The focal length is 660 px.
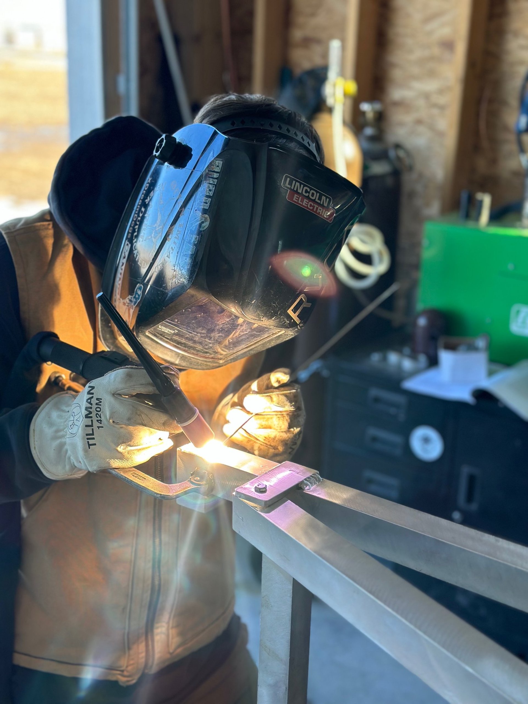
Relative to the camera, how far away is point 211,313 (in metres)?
0.89

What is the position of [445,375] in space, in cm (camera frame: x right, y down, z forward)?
(64, 8, 233)

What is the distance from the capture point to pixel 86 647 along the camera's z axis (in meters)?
1.03

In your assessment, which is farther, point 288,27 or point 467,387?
point 288,27

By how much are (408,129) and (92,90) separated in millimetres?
1383

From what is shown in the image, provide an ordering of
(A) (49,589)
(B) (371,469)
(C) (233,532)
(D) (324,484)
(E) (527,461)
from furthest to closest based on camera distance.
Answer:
(B) (371,469), (E) (527,461), (C) (233,532), (A) (49,589), (D) (324,484)

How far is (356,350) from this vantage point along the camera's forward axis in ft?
8.80

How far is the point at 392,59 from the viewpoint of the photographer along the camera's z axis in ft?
9.71

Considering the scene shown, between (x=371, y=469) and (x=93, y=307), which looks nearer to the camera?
(x=93, y=307)

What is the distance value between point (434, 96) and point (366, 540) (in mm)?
2609

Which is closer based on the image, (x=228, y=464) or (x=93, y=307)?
(x=228, y=464)

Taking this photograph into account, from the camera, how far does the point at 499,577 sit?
616 mm

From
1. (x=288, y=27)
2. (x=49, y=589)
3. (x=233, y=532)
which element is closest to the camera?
(x=49, y=589)

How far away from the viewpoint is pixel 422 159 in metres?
2.95

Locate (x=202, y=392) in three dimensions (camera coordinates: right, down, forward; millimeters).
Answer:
(-111, 72, 1201)

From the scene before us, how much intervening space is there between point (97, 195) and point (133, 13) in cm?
214

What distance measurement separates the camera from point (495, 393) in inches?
83.7

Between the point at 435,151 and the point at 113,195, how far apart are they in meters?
2.22

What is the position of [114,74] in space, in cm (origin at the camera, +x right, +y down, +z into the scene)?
(-63, -117, 281)

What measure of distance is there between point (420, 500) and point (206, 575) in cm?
144

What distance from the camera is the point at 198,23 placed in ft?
10.2

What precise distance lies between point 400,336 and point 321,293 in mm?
2080

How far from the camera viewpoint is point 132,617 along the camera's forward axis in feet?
3.34
